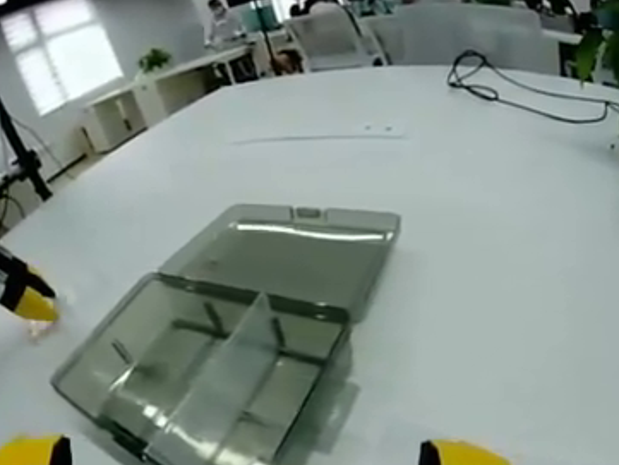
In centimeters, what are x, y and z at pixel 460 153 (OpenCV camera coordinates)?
(19.6, -10.5, 43.5)

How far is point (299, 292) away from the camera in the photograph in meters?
0.24

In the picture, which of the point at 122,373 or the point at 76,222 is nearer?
the point at 122,373

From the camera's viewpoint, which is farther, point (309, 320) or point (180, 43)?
point (180, 43)

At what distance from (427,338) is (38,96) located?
5279mm

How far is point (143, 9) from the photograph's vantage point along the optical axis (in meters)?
4.71

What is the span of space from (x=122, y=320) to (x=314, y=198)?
24.2cm

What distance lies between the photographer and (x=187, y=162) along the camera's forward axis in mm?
607

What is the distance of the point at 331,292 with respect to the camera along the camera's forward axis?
0.772 ft

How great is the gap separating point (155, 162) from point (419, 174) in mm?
506

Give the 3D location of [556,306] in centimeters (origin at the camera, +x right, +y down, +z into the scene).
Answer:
(18.3, 4.4, 21.6)

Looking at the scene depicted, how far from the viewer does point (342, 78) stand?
0.96 metres

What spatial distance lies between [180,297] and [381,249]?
153 mm

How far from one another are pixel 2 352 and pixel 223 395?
11.95 inches

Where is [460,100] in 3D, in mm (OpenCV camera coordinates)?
(297, -259, 630)

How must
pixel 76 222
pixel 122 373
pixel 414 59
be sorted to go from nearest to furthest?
pixel 122 373 < pixel 76 222 < pixel 414 59

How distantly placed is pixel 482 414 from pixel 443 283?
0.354 ft

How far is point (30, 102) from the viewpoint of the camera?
349.0cm

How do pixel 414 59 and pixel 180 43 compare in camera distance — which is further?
pixel 180 43

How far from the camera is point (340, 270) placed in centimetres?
25.4

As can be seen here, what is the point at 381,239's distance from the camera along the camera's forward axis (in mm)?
273

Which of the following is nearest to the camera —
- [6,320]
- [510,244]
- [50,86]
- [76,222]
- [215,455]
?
[215,455]

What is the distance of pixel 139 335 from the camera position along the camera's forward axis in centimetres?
24.4
